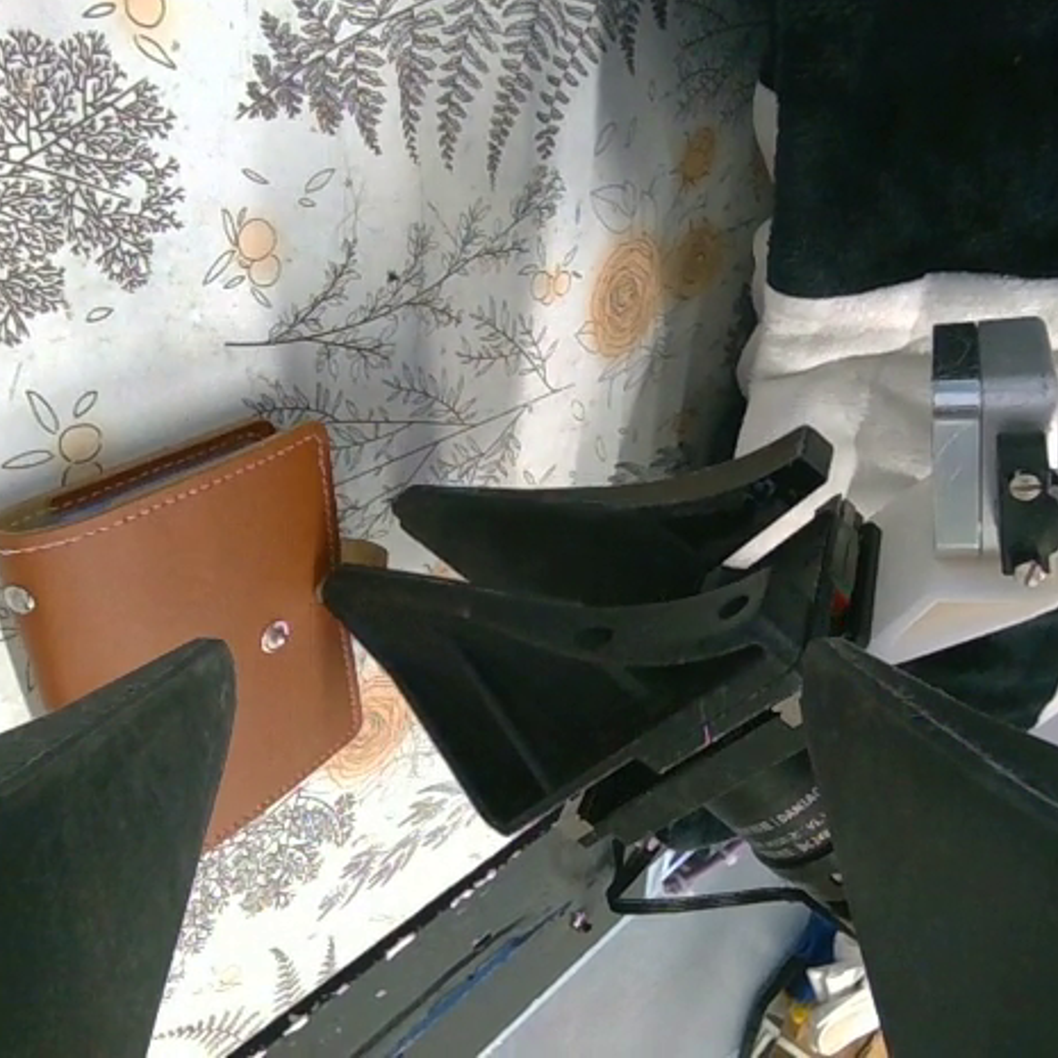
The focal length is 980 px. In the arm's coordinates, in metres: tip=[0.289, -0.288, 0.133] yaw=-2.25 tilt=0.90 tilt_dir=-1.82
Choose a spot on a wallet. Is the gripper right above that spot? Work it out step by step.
Wallet: pixel (178, 551)
Going straight down, the gripper lands at: (115, 423)
Gap right in the picture ≈ 0.000 m
Gap up in the picture ≈ -0.026 m
Picture right, in the arm's axes = (cos(yaw), sin(yaw)) = (cos(-2.25), sin(-2.25)) = (-0.628, -0.778)
Picture up, in the arm's axes = (-sin(yaw), cos(yaw)) = (0.778, -0.628)
Move = gap right × picture right + gap up × picture up = 0.000 × (-0.628, -0.778) + (-0.026) × (0.778, -0.628) = (-0.020, 0.016) m
New position = tip + move = (0.289, -0.288) + (-0.020, 0.016) = (0.269, -0.272) m
Length of the move = √((-0.020)² + 0.016²) = 0.026 m
Lined up (within 0.02 m)? 0.026 ≥ 0.02, so no
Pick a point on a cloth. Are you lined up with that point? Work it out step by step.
Cloth: pixel (10, 221)
Going straight down, the gripper lands at: (115, 423)
Gap right in the picture ≈ -0.011 m
Gap up in the picture ≈ 0.047 m
Picture right, in the arm's axes = (cos(yaw), sin(yaw)) = (cos(-2.25), sin(-2.25)) = (-0.628, -0.778)
Picture up, in the arm's axes = (-sin(yaw), cos(yaw)) = (0.778, -0.628)
Move = gap right × picture right + gap up × picture up = -0.011 × (-0.628, -0.778) + 0.047 × (0.778, -0.628) = (0.043, -0.021) m
New position = tip + move = (0.289, -0.288) + (0.043, -0.021) = (0.332, -0.309) m
Length of the move = √(0.043² + (-0.021)²) = 0.048 m
Lined up (within 0.02 m)? 0.048 ≥ 0.02, so no
